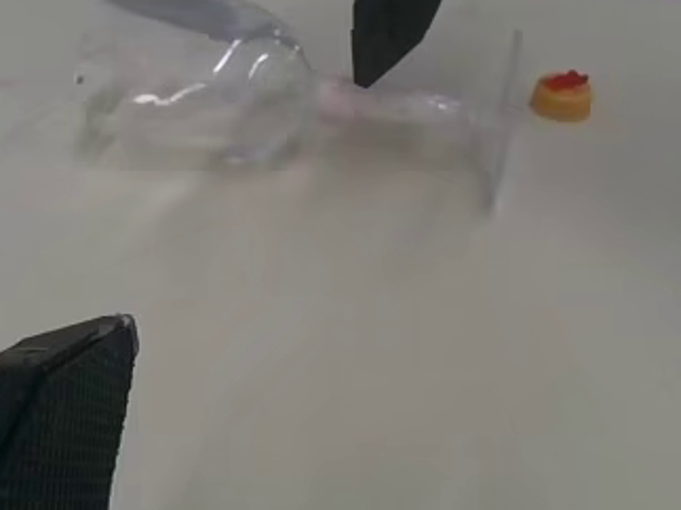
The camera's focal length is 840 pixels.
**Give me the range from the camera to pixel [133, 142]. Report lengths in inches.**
14.3 inches

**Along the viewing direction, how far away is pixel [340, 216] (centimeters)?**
33.0 centimeters

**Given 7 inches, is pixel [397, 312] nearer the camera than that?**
no

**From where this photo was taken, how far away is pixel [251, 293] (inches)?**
11.5 inches

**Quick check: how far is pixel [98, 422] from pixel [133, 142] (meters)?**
0.288 meters

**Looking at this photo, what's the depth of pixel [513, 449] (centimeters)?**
23.7 centimeters

